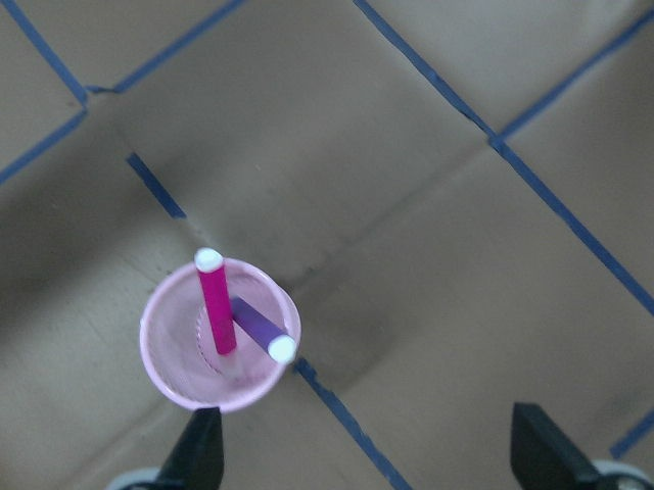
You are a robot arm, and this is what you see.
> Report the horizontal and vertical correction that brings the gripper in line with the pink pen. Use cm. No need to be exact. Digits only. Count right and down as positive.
[-8, -4]
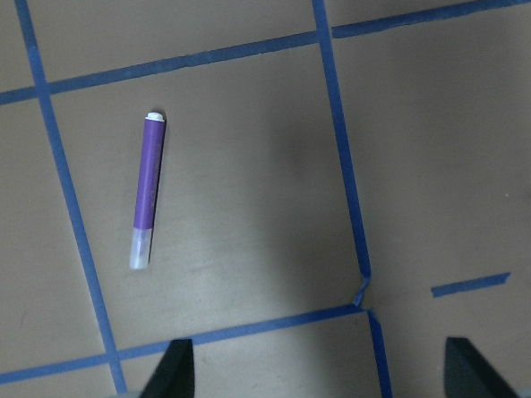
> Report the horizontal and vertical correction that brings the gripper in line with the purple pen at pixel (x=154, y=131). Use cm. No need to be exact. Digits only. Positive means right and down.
[-12, -9]
